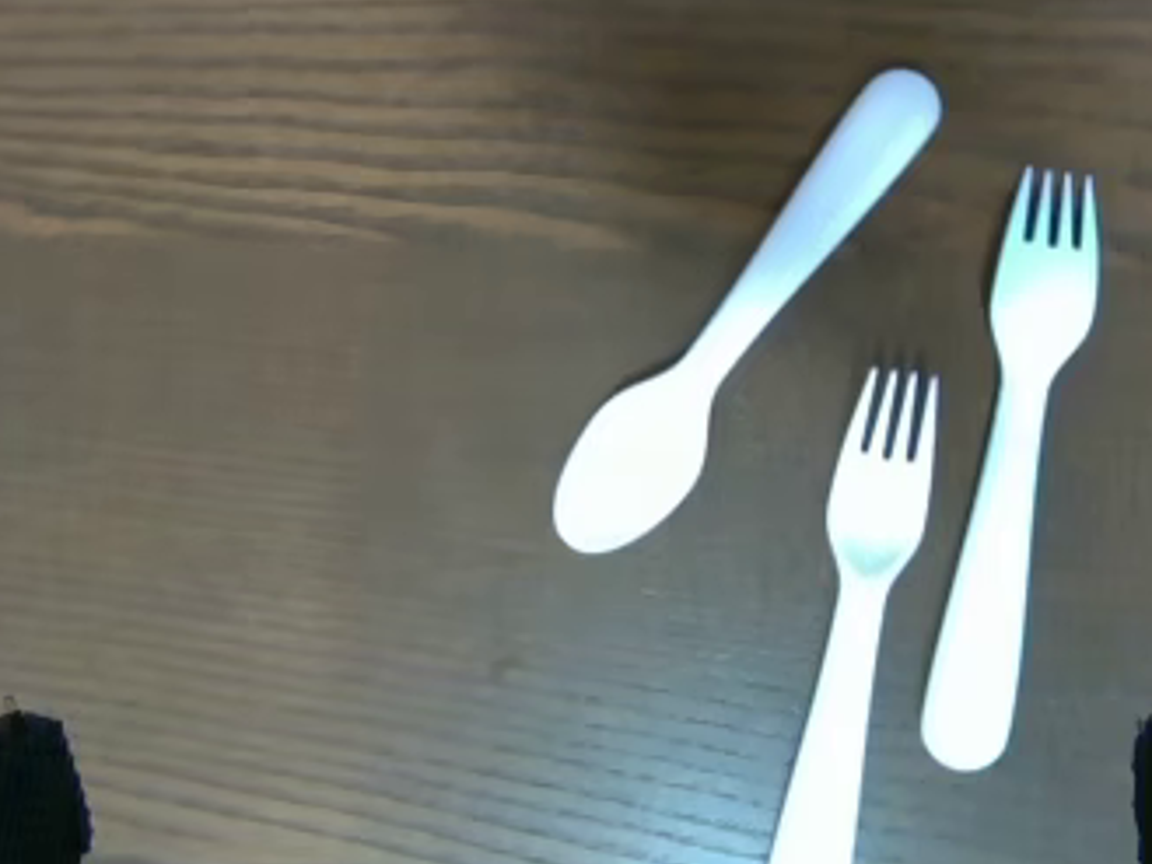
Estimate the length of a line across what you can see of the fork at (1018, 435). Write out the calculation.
True size: about 16.0 cm
Edges: (958, 769), (1066, 177)
Size in the image = sqrt((1066 - 958)^2 + (769 - 177)^2) = 602 px
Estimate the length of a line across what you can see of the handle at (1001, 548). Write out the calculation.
True size: about 10.3 cm
Edges: (957, 769), (1034, 384)
Size in the image = sqrt((1034 - 957)^2 + (769 - 384)^2) = 393 px
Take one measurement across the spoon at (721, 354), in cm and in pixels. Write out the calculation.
True size: about 16.1 cm
Edges: (567, 543), (936, 94)
Size in the image = sqrt((936 - 567)^2 + (543 - 94)^2) = 581 px
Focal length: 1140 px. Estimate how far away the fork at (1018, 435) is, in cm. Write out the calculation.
Distance from the camera = focal length * true size / size in the image = 1140 * 16.0 / 602 = 30.3 cm
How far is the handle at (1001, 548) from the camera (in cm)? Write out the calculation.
Distance from the camera = focal length * true size / size in the image = 1140 * 10.3 / 393 = 29.9 cm
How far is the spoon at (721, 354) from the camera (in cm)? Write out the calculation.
Distance from the camera = focal length * true size / size in the image = 1140 * 16.1 / 581 = 31.6 cm
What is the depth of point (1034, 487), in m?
0.300
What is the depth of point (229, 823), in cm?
33.2
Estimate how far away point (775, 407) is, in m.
0.315
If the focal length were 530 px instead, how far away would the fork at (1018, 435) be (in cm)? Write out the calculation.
Distance from the camera = focal length * true size / size in the image = 530 * 16.0 / 602 = 14.1 cm
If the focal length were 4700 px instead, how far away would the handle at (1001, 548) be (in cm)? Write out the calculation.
Distance from the camera = focal length * true size / size in the image = 4700 * 10.3 / 393 = 123.2 cm
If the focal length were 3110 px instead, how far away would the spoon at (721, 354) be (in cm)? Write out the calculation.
Distance from the camera = focal length * true size / size in the image = 3110 * 16.1 / 581 = 86.2 cm
